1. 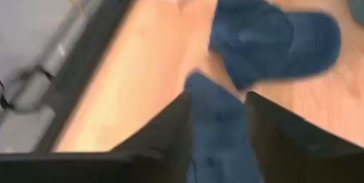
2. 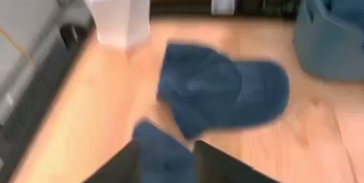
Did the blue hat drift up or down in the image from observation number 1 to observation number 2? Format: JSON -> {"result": "down"}
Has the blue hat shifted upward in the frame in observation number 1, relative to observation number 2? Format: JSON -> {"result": "yes"}
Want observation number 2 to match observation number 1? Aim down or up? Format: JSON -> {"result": "down"}
